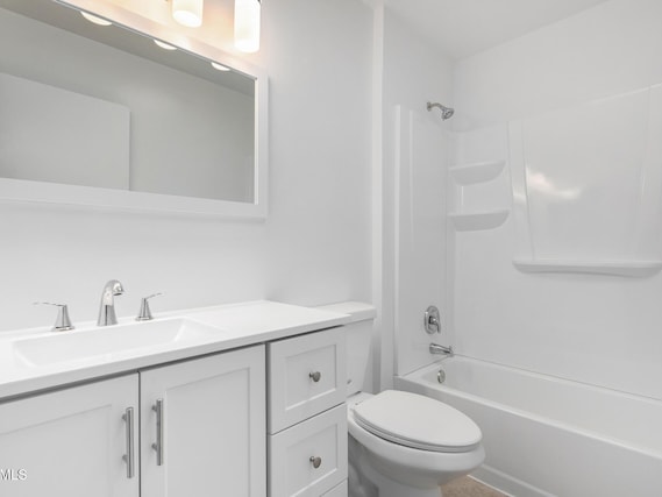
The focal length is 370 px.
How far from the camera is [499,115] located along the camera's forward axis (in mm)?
2441

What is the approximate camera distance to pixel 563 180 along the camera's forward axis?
2151mm

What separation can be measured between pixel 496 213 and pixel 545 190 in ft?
0.94

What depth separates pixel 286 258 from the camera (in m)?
1.62

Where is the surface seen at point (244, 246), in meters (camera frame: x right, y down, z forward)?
(-0.34, -0.01, 1.46)

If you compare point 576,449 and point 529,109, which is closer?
point 576,449

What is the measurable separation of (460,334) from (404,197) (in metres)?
1.06

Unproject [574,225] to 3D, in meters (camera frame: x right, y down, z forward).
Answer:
(1.34, -0.13, 2.12)

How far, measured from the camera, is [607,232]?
2.01 metres

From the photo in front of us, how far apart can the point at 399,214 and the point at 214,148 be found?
1119 mm

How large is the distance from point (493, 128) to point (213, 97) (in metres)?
1.81

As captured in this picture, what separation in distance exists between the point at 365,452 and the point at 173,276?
1.03 m

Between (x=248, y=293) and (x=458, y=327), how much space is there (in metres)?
1.65

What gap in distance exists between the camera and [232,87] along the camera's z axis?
4.63ft

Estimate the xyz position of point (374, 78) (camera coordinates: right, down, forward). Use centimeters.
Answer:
(23, -94, 206)

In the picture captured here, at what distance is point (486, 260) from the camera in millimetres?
2435

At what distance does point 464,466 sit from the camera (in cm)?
125

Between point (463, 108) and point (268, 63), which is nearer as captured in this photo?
point (268, 63)

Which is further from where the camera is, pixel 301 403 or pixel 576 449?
pixel 576 449

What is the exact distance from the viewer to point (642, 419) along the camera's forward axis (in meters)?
1.86

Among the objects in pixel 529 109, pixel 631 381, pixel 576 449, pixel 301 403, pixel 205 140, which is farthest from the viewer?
pixel 529 109

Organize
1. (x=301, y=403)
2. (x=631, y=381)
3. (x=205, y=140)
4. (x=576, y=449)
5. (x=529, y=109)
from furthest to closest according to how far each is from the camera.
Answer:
(x=529, y=109) → (x=631, y=381) → (x=576, y=449) → (x=205, y=140) → (x=301, y=403)

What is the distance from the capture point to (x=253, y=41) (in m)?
1.34
